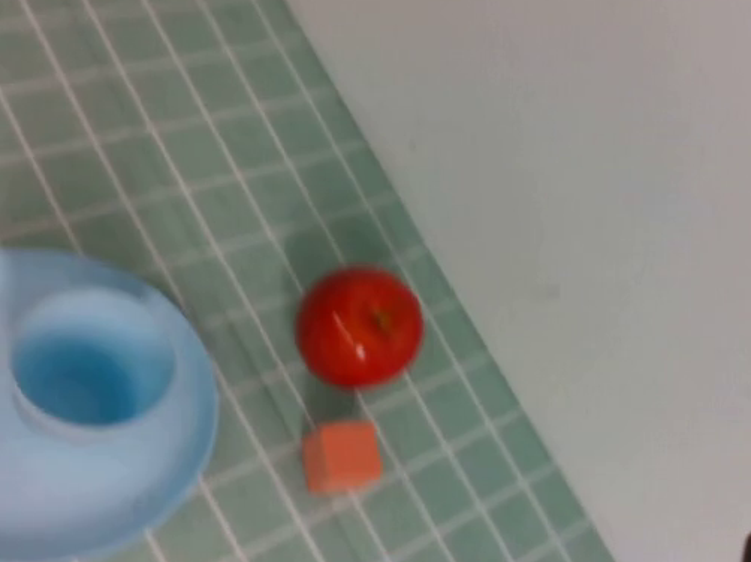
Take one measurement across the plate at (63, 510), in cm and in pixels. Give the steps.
Physical size ~ 17.3 cm
Edges: (95, 262), (95, 553)
Size in pixels = 553 - 262 = 291 px
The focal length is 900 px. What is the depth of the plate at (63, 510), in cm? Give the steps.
Distance = focal length * physical size / size in pixels = 900 * 17.3 / 291 = 53.5 cm
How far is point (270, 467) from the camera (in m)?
0.57
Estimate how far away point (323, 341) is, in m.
0.56
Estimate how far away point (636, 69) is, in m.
0.49
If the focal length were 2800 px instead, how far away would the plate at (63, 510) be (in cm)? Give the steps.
Distance = focal length * physical size / size in pixels = 2800 * 17.3 / 291 = 166.5 cm
